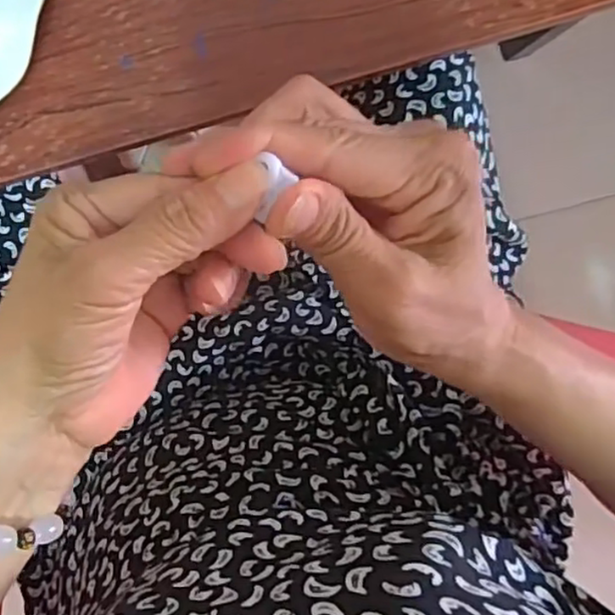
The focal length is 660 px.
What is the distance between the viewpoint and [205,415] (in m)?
0.422

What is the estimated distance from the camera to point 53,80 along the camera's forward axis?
0.316m

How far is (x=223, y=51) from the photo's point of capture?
327 millimetres

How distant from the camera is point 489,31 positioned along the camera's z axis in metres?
0.340

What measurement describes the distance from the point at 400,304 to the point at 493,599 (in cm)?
10.2

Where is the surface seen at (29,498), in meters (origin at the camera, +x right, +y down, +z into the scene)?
(-0.102, 0.070, 0.224)

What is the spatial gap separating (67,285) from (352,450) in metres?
0.237

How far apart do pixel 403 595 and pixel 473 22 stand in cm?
25.9

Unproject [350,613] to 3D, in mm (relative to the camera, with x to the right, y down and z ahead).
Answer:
(10, 97, 222)

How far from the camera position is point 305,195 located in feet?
0.684

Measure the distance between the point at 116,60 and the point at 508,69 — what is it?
2.207 feet

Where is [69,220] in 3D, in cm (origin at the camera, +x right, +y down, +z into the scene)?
(-8.3, -3.0, 21.4)

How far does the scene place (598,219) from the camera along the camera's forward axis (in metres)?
0.934

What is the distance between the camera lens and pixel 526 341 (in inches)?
10.94

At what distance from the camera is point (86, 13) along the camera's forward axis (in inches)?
12.47

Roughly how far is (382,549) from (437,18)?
0.244m

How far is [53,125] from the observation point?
12.51 inches
